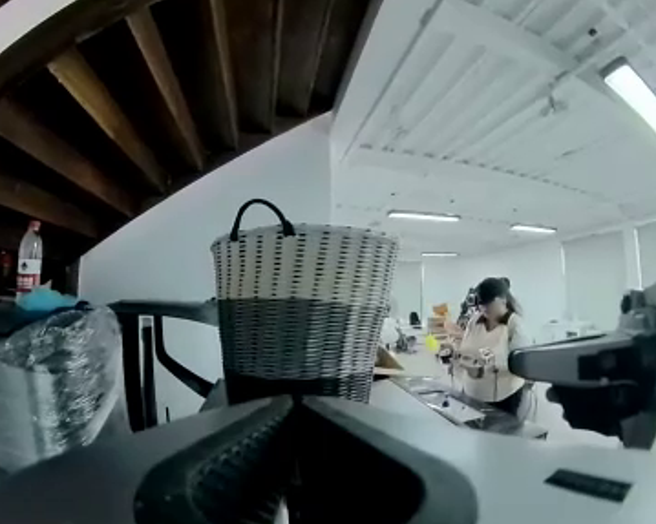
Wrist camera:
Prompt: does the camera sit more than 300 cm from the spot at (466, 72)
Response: Nope

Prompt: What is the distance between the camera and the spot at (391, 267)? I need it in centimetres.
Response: Roughly 56.6 cm

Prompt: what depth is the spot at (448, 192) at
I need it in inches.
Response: Roughly 144.7 in

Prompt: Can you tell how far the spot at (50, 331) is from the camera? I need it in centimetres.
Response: Roughly 40.4 cm

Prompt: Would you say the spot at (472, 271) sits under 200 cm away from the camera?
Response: Nope

